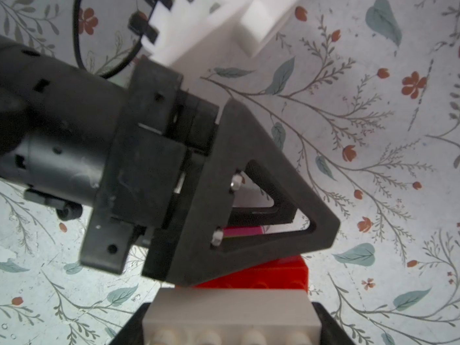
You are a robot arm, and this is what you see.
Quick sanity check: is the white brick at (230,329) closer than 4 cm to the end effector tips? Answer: yes
